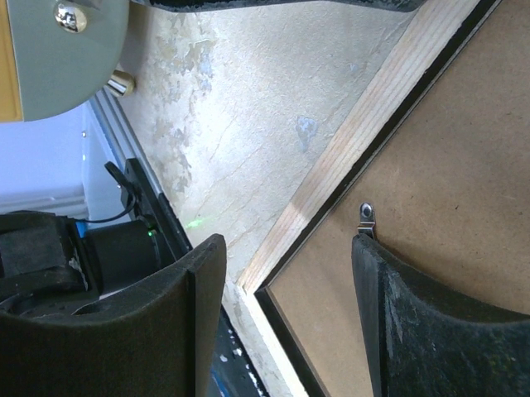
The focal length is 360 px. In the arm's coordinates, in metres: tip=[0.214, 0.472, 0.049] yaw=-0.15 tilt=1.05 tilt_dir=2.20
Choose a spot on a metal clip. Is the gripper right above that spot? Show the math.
Metal clip: at (365, 227)
Where the gripper would land: (334, 228)
Error right in the picture ≈ 0.019 m
Error up in the picture ≈ 0.005 m
Picture right, in the arm's axes = (cos(yaw), sin(yaw)) = (cos(-0.15), sin(-0.15)) = (0.989, -0.149)
Picture up, in the arm's axes = (-sin(yaw), cos(yaw)) = (0.149, 0.989)
Move = error right × picture right + error up × picture up = 0.019 × (0.989, -0.149) + 0.005 × (0.149, 0.989) = (0.020, 0.002) m
New position = tip + move = (0.214, 0.472) + (0.020, 0.002) = (0.234, 0.474) m
Length of the move = √(0.020² + 0.002²) = 0.02010 m
Lined up (within 0.02 m)? 0.02010 ≥ 0.02, so no
